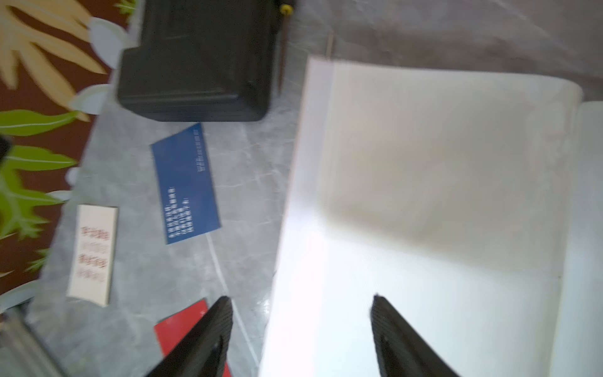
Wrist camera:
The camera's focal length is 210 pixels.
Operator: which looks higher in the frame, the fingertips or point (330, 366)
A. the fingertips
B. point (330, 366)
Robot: A.
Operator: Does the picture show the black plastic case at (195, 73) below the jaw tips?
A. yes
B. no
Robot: B.
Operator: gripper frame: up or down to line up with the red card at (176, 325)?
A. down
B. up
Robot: A.
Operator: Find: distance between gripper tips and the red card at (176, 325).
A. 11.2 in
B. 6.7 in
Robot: A.
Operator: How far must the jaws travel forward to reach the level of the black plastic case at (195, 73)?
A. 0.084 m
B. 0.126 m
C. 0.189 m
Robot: C.
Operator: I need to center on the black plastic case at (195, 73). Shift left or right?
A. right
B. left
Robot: B.
